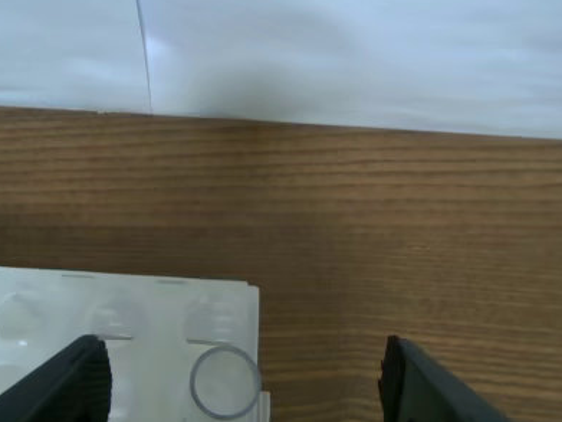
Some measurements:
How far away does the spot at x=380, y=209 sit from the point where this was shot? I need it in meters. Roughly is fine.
It's about 0.29 m away.
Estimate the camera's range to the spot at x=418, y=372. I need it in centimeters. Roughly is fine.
Approximately 8 cm.
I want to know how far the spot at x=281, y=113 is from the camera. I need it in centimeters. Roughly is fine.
That's 31 cm.
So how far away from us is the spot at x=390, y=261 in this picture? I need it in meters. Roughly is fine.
The camera is 0.28 m from the spot at x=390, y=261.
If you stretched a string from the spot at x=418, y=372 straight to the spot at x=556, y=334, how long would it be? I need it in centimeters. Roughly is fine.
I'd say 23 cm.
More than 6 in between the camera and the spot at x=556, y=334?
yes
